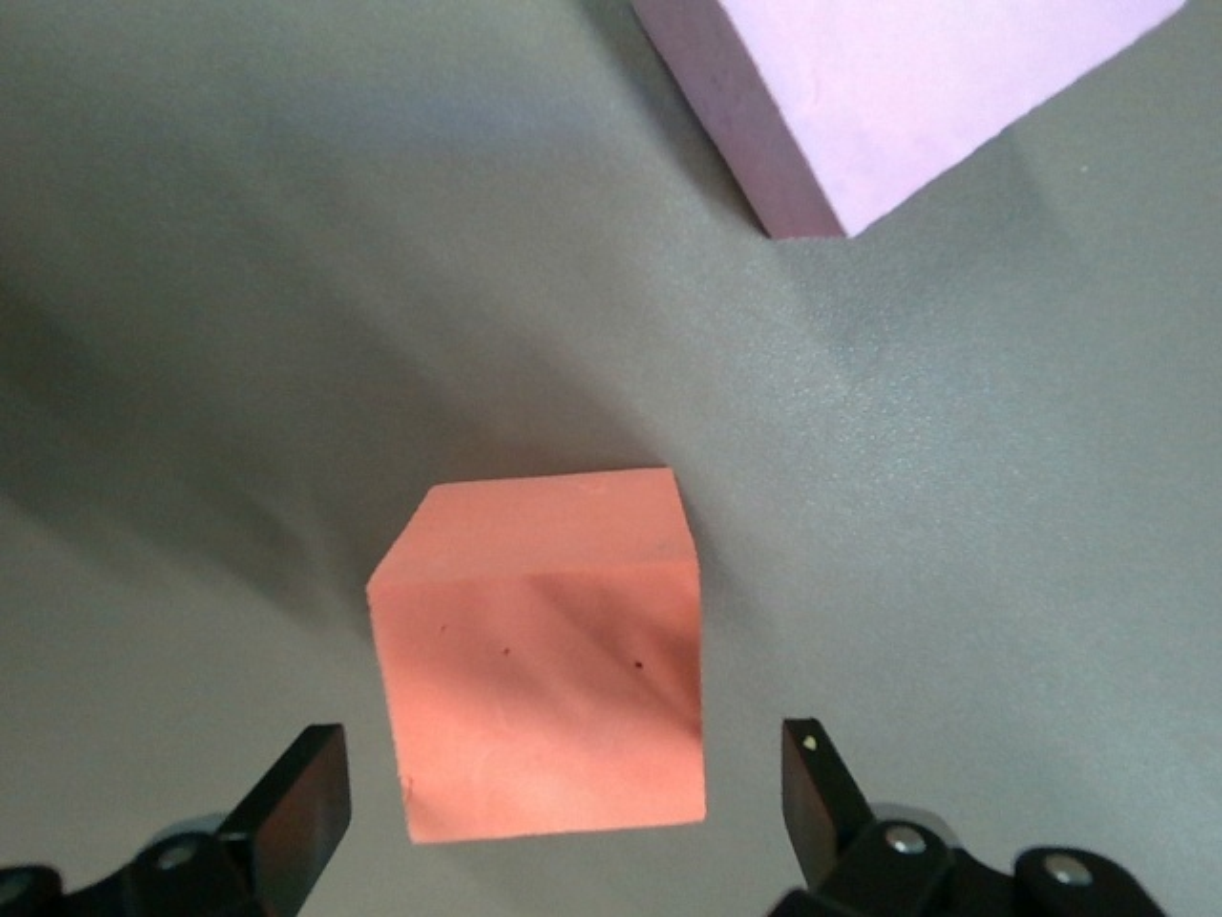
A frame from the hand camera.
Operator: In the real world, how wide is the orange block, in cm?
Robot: 6.2
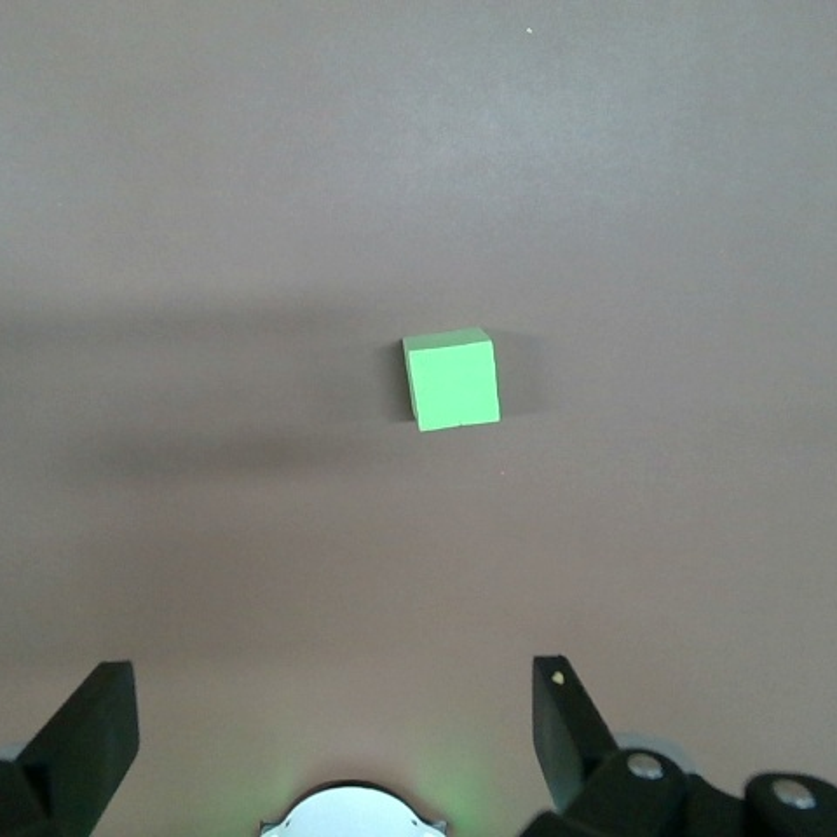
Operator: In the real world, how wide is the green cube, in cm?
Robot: 6.2
